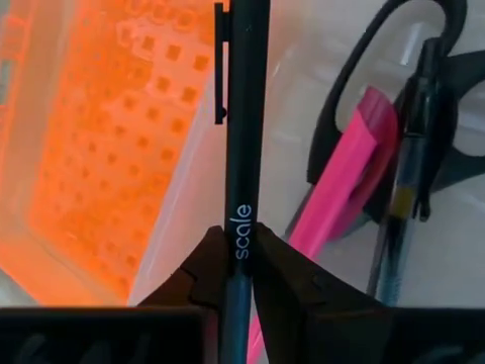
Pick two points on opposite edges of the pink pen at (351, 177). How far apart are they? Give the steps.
True span ~ 1.8 cm
Endpoints: (327, 165), (373, 189)
Apparent span = sqrt((373 - 327)**2 + (189 - 165)**2) = 52 px
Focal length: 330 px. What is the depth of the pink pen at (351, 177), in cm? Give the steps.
Depth = focal length * true span / apparent span = 330 * 1.8 / 52 = 11.4 cm
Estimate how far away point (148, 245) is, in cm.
18.9
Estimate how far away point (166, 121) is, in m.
0.177
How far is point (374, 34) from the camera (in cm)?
12.1
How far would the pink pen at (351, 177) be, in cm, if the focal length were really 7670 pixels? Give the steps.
Depth = focal length * true span / apparent span = 7670 * 1.8 / 52 = 265.5 cm
